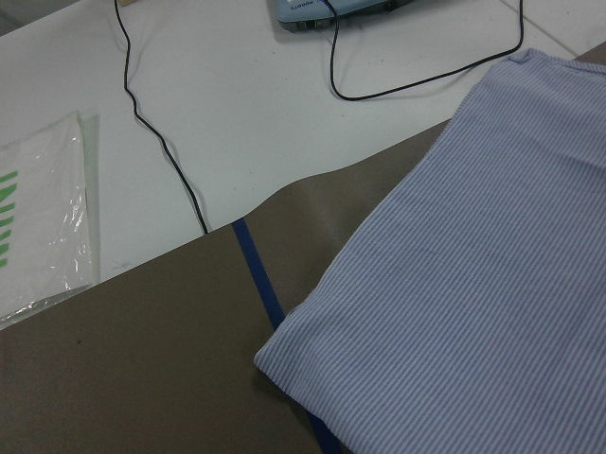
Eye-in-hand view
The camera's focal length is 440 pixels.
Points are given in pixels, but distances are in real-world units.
Prompt: Kindly provide the distance between pixel (525,78) and pixel (365,297).
Response: 0.220 metres

Prompt: Pixel (298,306) to pixel (40,100), how far?
Response: 0.593 metres

Prompt: How far off is pixel (472,360) from whoever took this picture?
Response: 0.244 metres

Prompt: How far into the scene is pixel (40,100), counting from the camera?
Response: 0.651 metres

Prompt: How far is pixel (490,271) away from pixel (472,360)?
Response: 0.060 metres

Prompt: Is pixel (490,271) less than 0.1 metres from the camera? (yes/no)
Response: No

